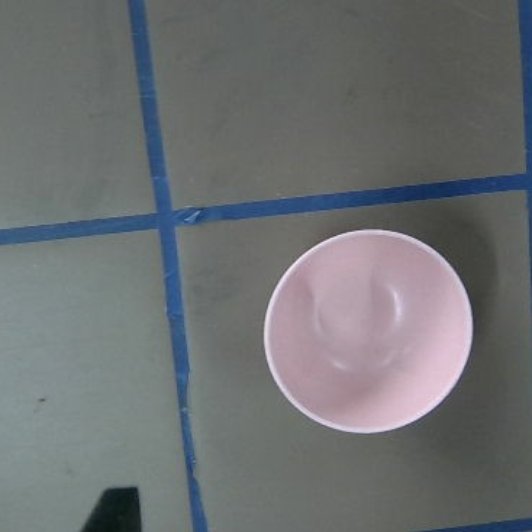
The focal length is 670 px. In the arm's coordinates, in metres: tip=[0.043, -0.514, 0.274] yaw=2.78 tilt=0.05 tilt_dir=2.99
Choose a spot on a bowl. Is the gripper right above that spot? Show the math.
Bowl: at (367, 335)
Spot straight below the gripper: (294, 313)
Gap right in the picture ≈ 0.047 m
Gap up in the picture ≈ -0.019 m
Picture right, in the arm's axes = (cos(yaw), sin(yaw)) = (cos(2.78), sin(2.78)) = (-0.935, 0.354)
Picture up, in the arm's axes = (-sin(yaw), cos(yaw)) = (-0.354, -0.935)
Move = gap right · picture right + gap up · picture up = 0.047 · (-0.935, 0.354) + (-0.019) · (-0.354, -0.935) = (-0.037, 0.034) m
New position = tip + move = (0.043, -0.514) + (-0.037, 0.034) = (0.006, -0.480) m
Length of the move = √((-0.037)² + 0.034²) = 0.050 m
Lined up (within 0.02 m)? 0.050 ≥ 0.02, so no
